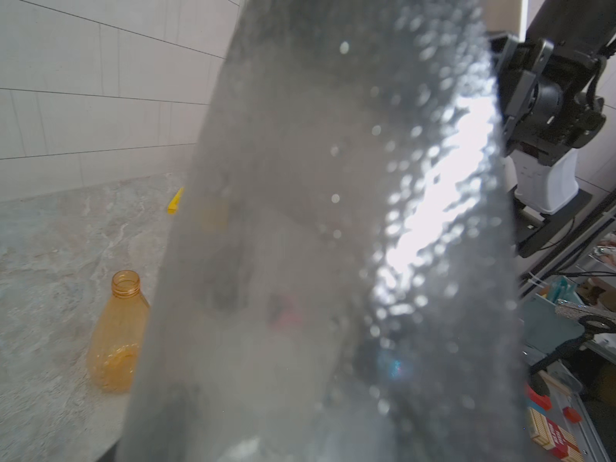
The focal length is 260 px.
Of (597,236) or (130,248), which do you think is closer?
(130,248)

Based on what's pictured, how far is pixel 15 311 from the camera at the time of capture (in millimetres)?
336

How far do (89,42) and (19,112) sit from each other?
0.614 feet

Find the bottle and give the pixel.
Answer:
(332,239)

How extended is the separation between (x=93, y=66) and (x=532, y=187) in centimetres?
83.1

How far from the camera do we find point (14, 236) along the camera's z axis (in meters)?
0.416

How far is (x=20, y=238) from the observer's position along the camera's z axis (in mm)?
419

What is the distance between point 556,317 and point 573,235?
252mm

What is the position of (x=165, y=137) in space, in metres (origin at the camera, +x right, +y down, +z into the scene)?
(-0.428, -0.259, 0.756)

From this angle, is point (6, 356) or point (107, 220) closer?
point (6, 356)

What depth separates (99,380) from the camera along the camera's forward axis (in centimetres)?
31.6

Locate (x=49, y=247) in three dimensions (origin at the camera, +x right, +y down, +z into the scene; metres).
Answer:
(-0.462, 0.027, 0.429)

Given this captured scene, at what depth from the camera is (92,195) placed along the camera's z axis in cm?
56.6

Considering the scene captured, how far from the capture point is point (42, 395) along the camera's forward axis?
284 mm

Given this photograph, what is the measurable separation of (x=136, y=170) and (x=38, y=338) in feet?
1.706

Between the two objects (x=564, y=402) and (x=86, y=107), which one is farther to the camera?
(x=564, y=402)

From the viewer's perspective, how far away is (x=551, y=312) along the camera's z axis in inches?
28.34

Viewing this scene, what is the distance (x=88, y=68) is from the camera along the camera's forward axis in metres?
0.530
